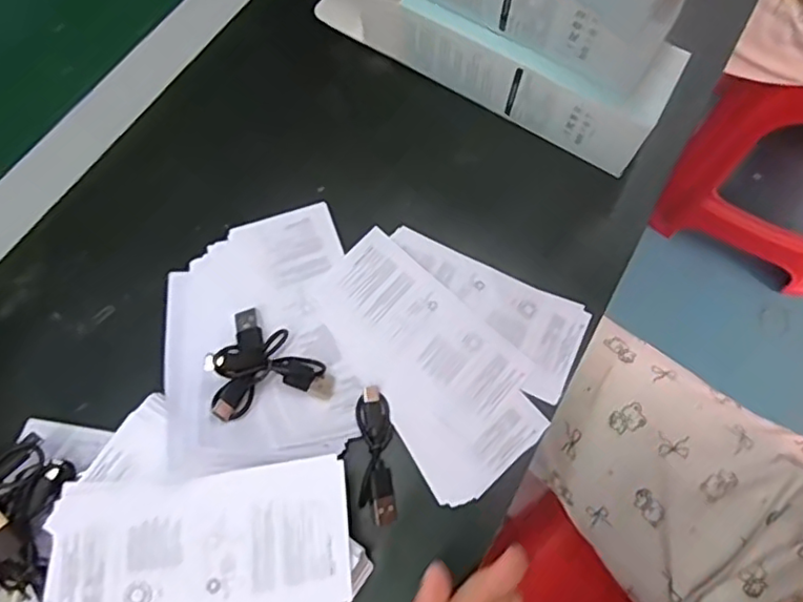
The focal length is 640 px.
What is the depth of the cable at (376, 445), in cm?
31.8
